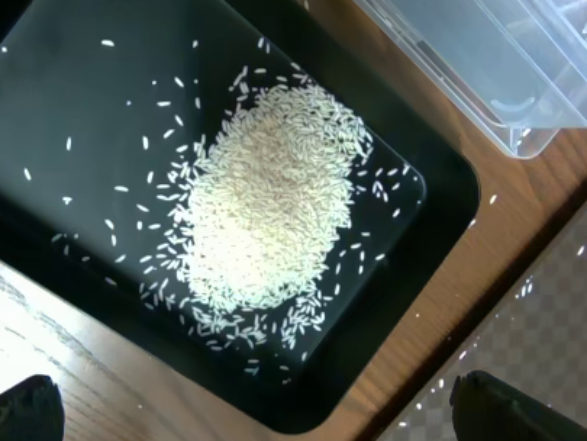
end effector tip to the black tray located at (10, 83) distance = 23cm
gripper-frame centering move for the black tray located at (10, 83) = 13cm left / 3cm up
